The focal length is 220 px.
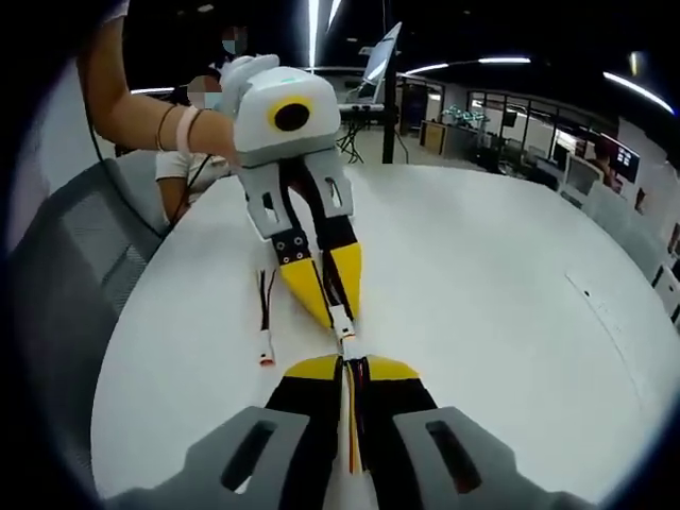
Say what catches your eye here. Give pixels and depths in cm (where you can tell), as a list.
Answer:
- white connector (346, 333): 14.4 cm
- spare cable (265, 324)

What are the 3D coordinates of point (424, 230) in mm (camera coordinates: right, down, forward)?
(99, -37, 278)

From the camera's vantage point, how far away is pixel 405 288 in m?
0.20

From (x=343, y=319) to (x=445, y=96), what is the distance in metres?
6.73

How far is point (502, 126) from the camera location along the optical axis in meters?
3.41

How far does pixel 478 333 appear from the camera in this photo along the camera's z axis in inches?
6.08

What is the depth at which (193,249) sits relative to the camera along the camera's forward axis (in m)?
0.24

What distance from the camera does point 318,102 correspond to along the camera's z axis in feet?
0.34

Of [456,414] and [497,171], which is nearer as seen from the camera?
[456,414]

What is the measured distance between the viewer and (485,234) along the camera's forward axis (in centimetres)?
27.8

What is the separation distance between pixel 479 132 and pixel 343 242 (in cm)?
573.8

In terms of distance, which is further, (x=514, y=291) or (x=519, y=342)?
(x=514, y=291)

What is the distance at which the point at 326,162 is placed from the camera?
0.16 m

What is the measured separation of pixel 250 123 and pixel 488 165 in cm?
523.3

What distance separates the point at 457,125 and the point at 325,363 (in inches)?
233.25

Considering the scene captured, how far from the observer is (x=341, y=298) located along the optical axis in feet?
0.54

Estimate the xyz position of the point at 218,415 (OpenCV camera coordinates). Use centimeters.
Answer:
(-8.3, 10.1, 9.9)

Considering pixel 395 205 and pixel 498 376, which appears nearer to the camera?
pixel 498 376
